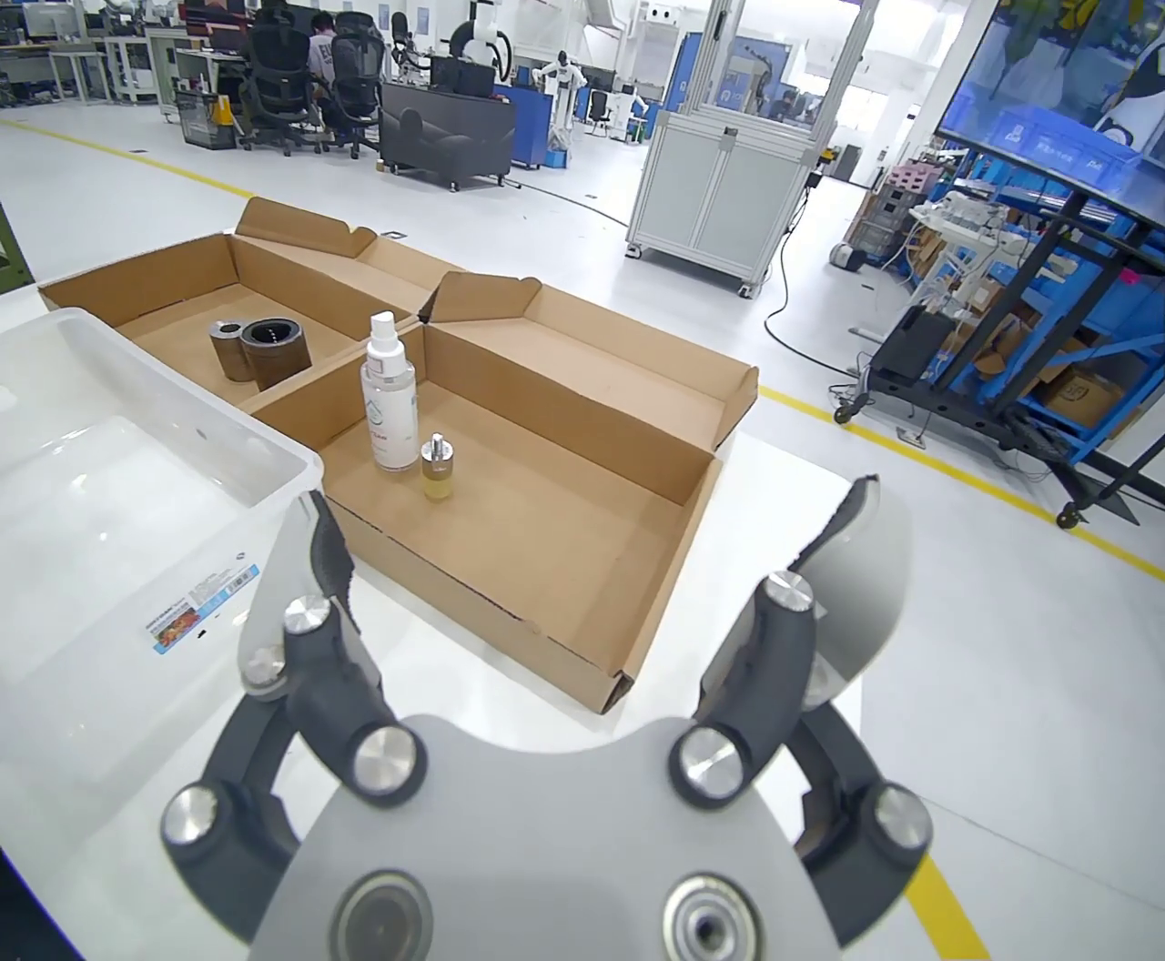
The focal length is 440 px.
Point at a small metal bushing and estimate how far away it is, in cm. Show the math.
Location: (273, 345)
Edge pixels: (248, 359), (305, 338)
Size in pixels = √((305 - 248)² + (359 - 338)²) = 61 px
Physical size ≈ 5.1 cm
Depth = focal length · physical size / size in pixels = 440 · 5.1 / 61 = 36.8 cm
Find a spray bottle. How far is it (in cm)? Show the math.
Location: (386, 375)
Edge pixels: (363, 394), (415, 388)
Size in pixels = √((415 - 363)² + (394 - 388)²) = 52 px
Physical size ≈ 3.9 cm
Depth = focal length · physical size / size in pixels = 440 · 3.9 / 52 = 33.0 cm
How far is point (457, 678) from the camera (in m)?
0.278
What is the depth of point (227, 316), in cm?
50.6
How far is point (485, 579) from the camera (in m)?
0.327
